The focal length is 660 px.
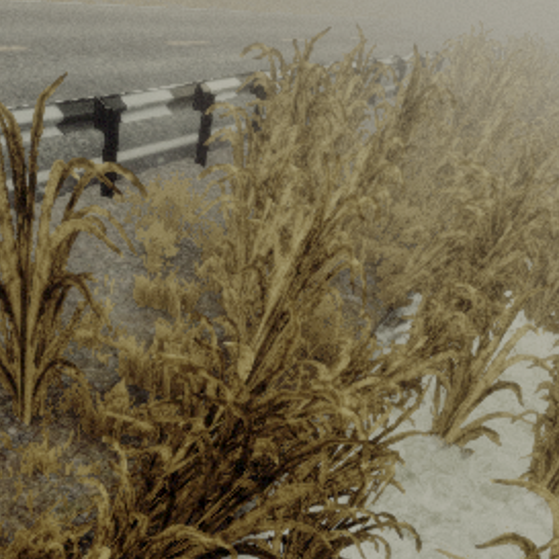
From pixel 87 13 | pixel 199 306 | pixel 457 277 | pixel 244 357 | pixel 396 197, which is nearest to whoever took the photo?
pixel 244 357

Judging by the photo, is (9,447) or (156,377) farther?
(156,377)

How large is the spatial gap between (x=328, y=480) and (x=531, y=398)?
12.8ft

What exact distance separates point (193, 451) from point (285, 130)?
4169 mm

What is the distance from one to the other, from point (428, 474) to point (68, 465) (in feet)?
9.59

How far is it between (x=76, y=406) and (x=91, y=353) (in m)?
0.65

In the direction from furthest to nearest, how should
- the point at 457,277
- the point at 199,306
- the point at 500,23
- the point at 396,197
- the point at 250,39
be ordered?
the point at 500,23, the point at 250,39, the point at 396,197, the point at 457,277, the point at 199,306

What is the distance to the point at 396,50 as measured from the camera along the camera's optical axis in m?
25.7

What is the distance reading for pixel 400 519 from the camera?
4626mm

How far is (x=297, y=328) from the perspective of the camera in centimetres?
276

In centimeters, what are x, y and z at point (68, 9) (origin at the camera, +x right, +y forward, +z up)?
(-464, 1634, 578)

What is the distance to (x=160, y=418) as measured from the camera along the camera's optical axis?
277 cm

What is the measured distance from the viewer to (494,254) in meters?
6.20

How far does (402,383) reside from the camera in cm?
503

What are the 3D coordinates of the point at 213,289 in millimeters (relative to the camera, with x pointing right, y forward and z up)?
(-588, 6155, -145)

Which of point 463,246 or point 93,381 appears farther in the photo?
point 463,246

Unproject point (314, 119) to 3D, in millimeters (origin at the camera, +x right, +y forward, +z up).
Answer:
(354, 6638, 1443)

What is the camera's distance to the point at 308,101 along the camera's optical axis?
276 inches

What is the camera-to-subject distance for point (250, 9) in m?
27.0

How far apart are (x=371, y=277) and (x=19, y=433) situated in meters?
4.46

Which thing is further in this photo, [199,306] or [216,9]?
[216,9]

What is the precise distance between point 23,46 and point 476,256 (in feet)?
28.6
